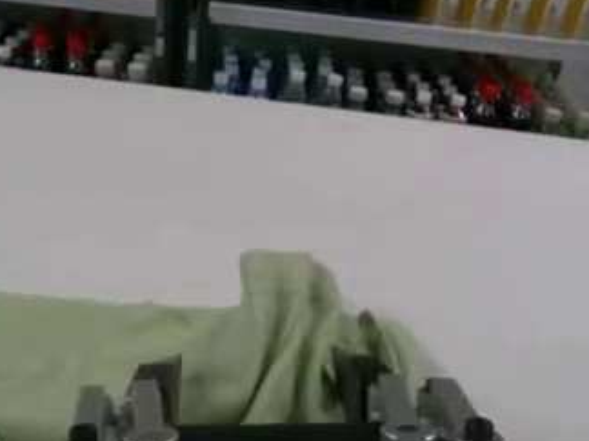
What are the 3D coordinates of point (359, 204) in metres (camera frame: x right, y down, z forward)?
(0.045, -0.011, 0.431)

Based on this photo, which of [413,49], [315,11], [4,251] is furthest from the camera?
[413,49]

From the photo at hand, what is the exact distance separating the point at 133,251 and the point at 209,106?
0.764 ft

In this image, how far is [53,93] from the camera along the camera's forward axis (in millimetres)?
523

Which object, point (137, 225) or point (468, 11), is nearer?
point (137, 225)

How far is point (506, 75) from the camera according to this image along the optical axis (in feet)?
4.693

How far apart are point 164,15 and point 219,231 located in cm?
87.2

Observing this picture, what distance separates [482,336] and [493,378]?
0.101 feet

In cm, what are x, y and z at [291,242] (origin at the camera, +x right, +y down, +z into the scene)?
(-0.3, 1.4, 37.7)

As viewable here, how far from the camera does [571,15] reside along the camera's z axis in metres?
1.252

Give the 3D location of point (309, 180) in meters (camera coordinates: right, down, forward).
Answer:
(0.010, -0.030, 0.450)

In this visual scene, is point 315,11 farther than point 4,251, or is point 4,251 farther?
point 315,11

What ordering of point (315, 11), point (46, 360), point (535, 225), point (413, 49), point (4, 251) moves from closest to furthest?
1. point (46, 360)
2. point (4, 251)
3. point (535, 225)
4. point (315, 11)
5. point (413, 49)

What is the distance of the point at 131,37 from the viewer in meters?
1.426

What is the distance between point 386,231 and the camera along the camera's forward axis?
0.405m

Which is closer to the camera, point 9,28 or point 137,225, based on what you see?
point 137,225

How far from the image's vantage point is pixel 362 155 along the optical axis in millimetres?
500

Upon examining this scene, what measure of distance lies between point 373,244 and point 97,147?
8.76 inches

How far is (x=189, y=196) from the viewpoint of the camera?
40.5 centimetres

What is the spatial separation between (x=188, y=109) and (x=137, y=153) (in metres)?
0.099

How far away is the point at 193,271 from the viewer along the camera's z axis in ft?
1.108

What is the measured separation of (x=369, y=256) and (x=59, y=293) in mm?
186

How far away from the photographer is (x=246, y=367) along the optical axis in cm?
25.0
